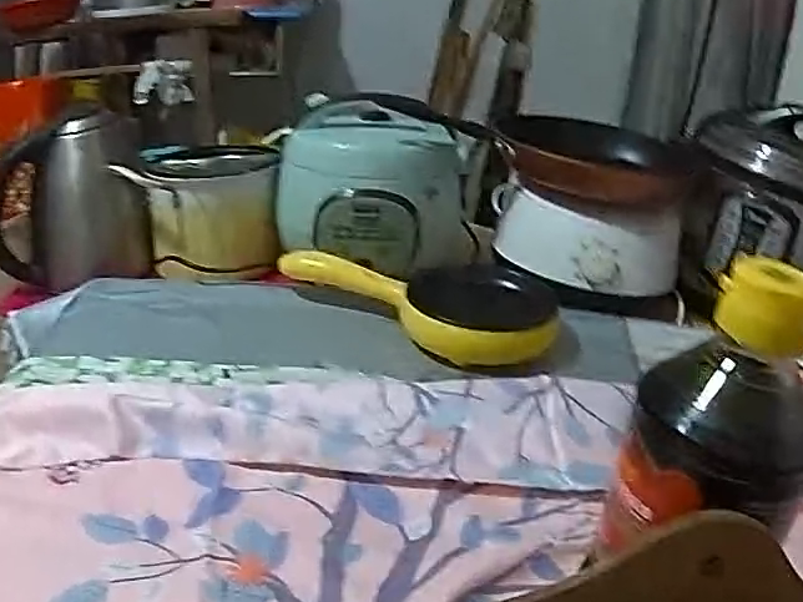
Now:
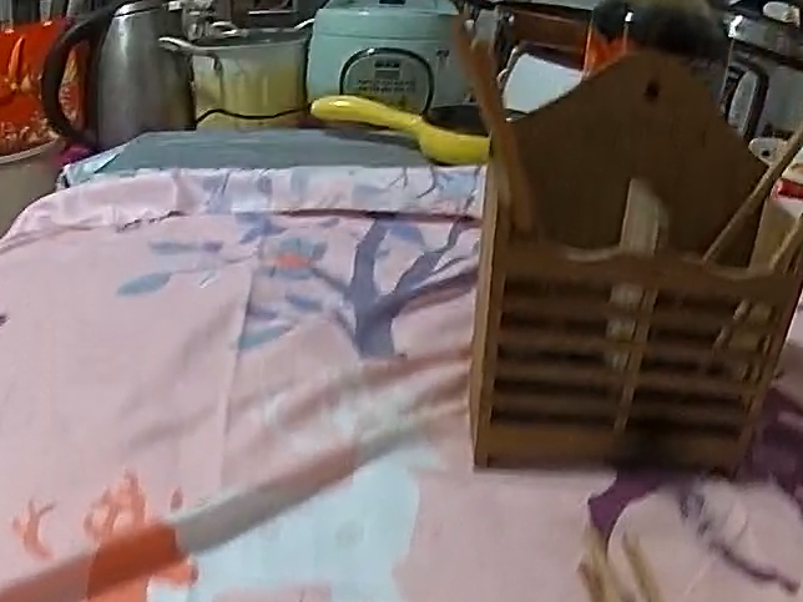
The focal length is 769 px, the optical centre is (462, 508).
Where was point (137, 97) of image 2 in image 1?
[88, 231]
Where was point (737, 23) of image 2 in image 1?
[764, 155]
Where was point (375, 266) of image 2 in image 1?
[345, 579]
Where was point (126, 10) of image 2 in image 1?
[79, 117]
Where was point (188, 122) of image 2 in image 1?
[145, 263]
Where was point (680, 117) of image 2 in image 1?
[741, 591]
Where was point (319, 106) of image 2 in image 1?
[288, 263]
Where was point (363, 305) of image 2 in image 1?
out of view
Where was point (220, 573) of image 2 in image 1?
out of view
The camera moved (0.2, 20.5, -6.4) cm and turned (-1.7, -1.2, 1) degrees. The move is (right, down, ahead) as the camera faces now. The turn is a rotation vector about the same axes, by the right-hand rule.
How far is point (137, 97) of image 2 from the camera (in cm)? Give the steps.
Match in image 1: (88, 231)
Lens distortion: too large to triangulate
Depth ≈ 85.0 cm
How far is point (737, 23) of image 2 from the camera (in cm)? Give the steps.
Match in image 1: (764, 155)
Lens distortion: too large to triangulate
Depth ≈ 85.4 cm
